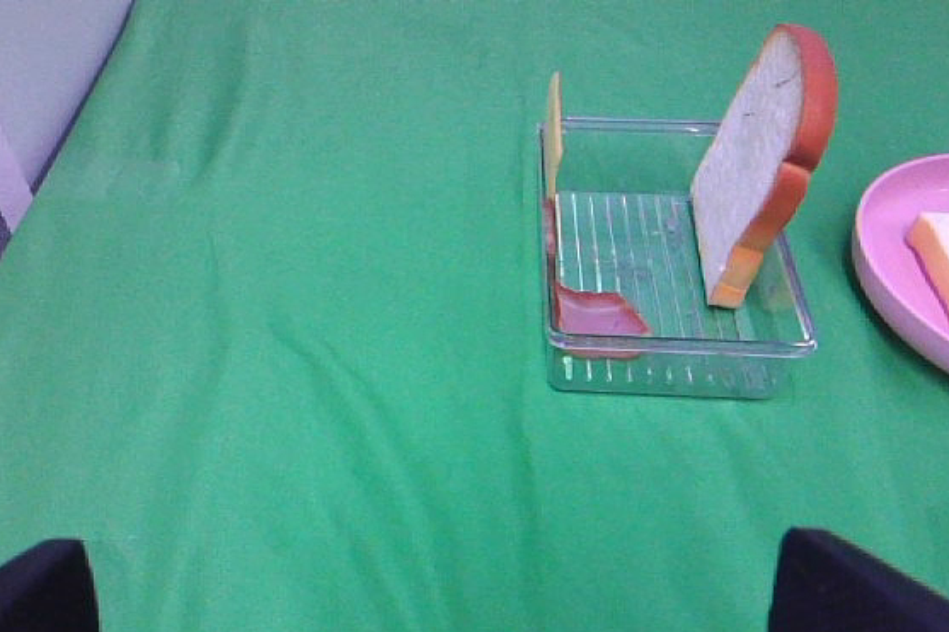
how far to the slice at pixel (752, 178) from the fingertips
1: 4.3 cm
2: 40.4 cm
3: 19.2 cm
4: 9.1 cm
2
